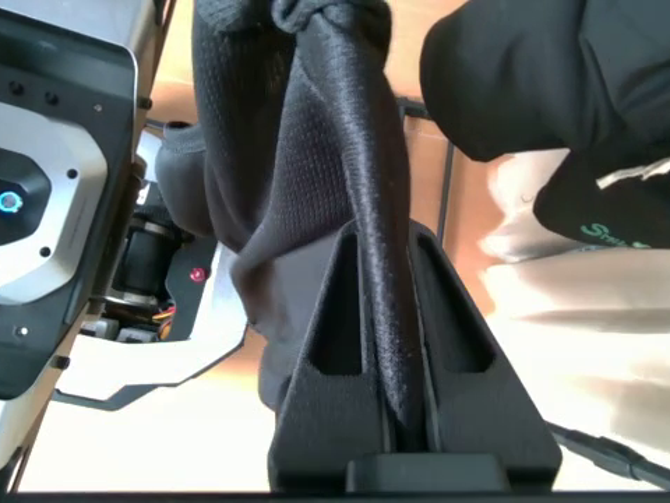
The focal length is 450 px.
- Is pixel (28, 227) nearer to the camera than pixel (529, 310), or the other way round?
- pixel (28, 227)
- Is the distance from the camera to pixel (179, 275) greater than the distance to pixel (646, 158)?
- yes
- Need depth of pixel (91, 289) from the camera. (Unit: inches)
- about 14.5 inches
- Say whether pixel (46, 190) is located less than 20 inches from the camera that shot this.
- yes
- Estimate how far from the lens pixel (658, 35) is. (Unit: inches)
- about 13.9 inches
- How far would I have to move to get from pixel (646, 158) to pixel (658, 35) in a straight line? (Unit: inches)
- about 5.1 inches
